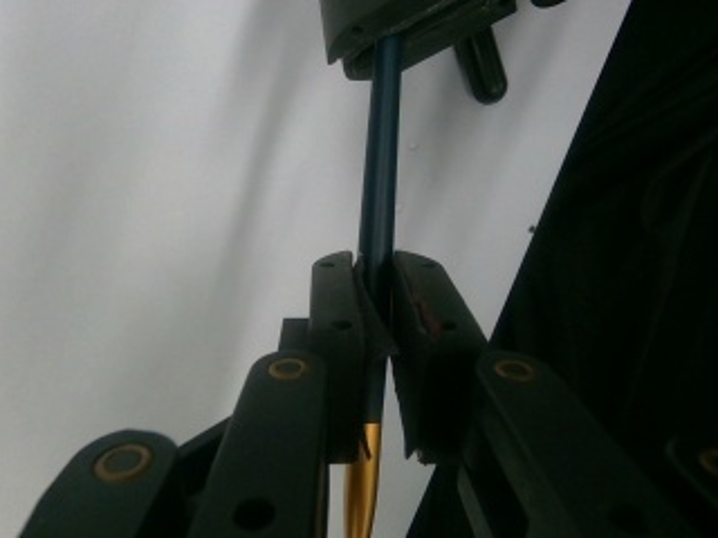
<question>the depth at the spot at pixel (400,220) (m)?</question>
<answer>0.181 meters</answer>
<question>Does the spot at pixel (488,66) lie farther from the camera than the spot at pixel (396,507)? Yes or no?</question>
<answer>no</answer>
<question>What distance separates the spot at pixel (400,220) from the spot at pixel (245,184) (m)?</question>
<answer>0.057 meters</answer>
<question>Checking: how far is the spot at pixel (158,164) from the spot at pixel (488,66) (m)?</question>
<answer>0.114 meters</answer>
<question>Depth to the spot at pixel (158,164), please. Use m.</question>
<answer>0.157 meters</answer>
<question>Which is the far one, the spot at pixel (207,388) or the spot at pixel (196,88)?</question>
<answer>the spot at pixel (207,388)</answer>
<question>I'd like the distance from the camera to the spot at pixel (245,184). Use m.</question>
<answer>0.165 meters</answer>
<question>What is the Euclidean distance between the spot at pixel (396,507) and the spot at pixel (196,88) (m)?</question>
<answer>0.187 meters</answer>
